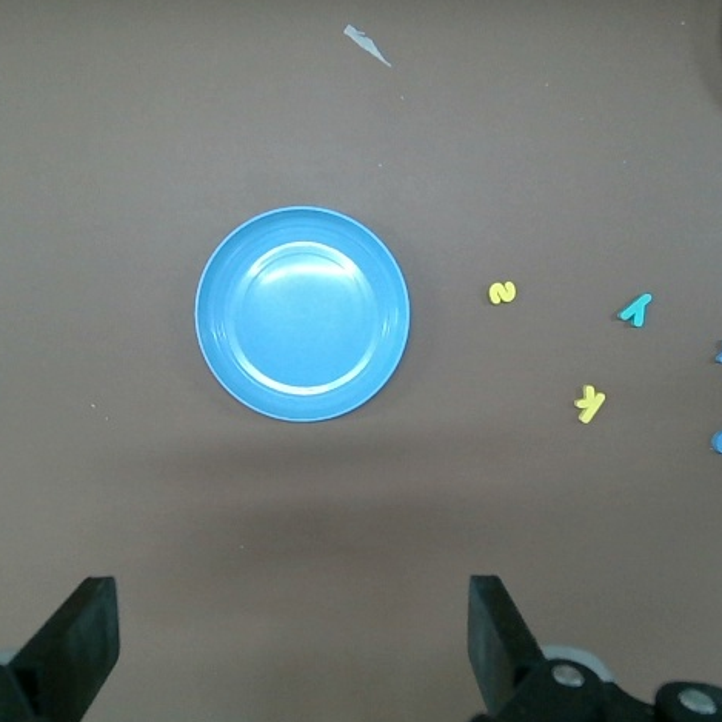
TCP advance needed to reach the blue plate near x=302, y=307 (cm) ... 41.0
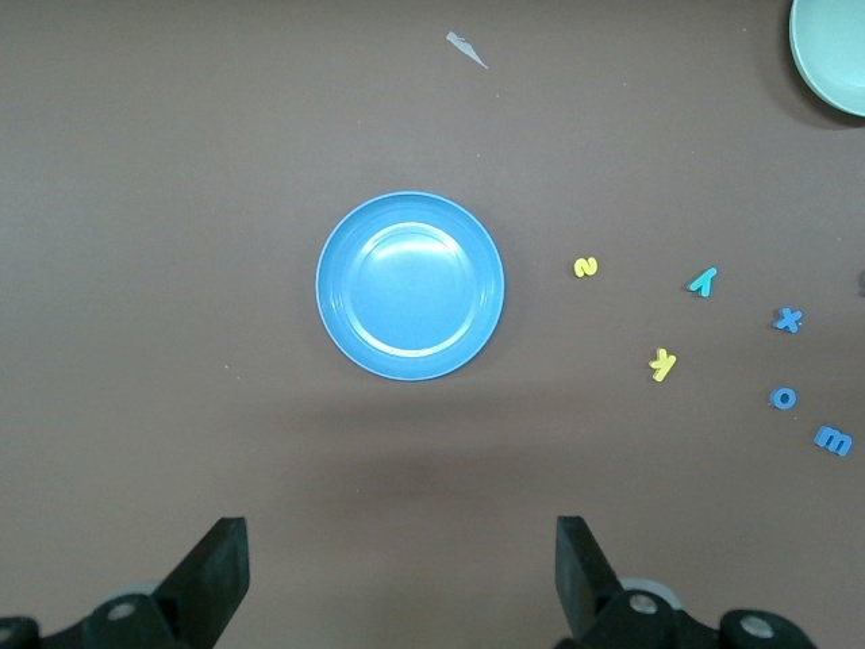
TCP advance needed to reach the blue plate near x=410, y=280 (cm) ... 41.0
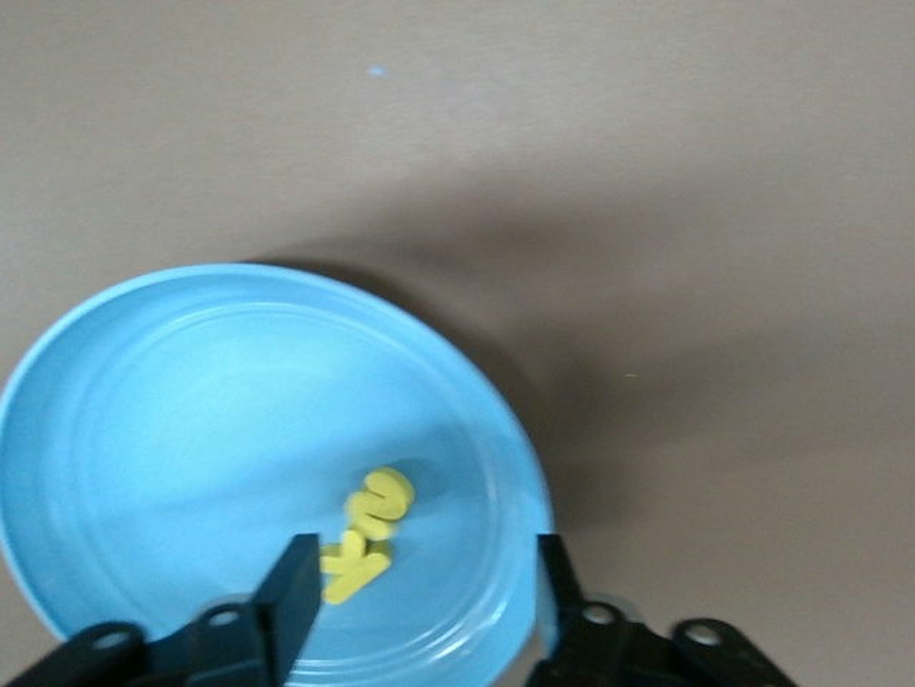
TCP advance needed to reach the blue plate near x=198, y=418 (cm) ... 3.9
